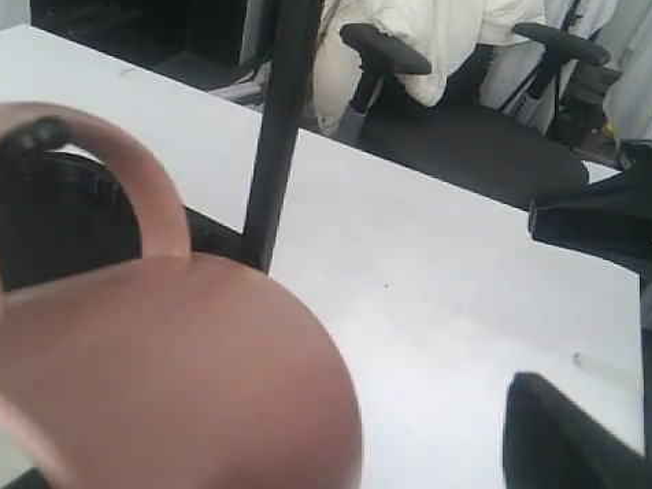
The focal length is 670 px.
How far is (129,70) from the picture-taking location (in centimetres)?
80.6

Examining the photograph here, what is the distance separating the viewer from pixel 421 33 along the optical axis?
1.444 m

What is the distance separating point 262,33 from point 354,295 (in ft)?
7.275

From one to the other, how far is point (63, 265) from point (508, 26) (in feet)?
5.275

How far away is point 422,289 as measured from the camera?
570 millimetres

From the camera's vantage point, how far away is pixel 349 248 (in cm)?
59.9

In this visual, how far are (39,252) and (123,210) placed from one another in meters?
0.041

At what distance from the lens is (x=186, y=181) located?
0.637 meters

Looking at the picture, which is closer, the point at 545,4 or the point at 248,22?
the point at 545,4

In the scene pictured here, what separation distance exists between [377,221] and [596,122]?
98.41 inches

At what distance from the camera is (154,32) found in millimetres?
2605

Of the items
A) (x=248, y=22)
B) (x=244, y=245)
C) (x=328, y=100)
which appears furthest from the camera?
(x=248, y=22)

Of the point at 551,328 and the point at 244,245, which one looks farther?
the point at 551,328

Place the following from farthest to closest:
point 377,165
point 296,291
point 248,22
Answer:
point 248,22, point 377,165, point 296,291

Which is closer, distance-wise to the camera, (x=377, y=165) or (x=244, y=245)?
(x=244, y=245)

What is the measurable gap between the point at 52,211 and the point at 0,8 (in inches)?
26.74

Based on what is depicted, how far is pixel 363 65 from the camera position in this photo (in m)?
1.436

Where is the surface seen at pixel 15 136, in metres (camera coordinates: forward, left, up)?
(0.103, 0.047, 0.016)

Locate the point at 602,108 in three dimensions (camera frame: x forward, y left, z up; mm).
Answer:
(2844, -1167, 574)

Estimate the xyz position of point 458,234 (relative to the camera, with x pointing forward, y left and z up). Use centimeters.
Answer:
(65.5, -12.9, 0.9)

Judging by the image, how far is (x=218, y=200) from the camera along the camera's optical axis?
0.622 metres

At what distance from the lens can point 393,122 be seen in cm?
156.1

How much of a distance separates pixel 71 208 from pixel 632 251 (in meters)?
0.276
